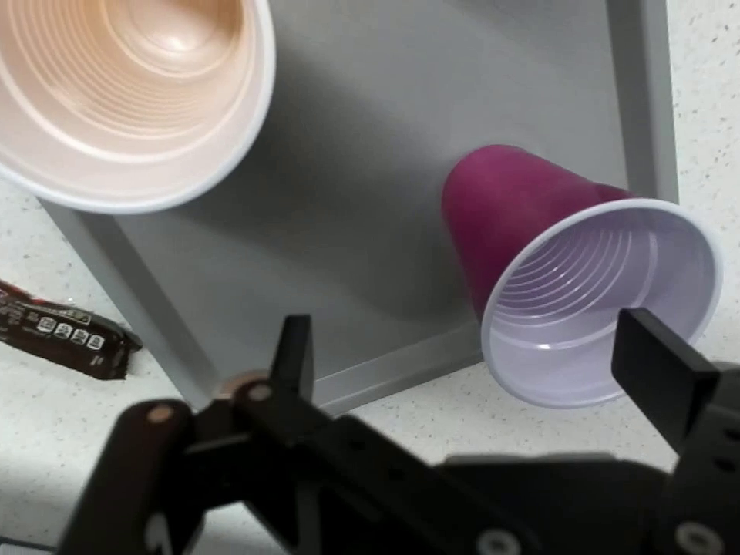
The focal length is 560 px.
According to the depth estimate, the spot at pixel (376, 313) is 13 inches from the camera.
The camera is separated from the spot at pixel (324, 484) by 4 inches.
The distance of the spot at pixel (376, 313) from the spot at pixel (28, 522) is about 11 inches.
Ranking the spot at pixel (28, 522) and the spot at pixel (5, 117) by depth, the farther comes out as the spot at pixel (28, 522).
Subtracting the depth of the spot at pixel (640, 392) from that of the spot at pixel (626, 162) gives 6 inches.
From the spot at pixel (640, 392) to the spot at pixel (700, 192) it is 9 inches.
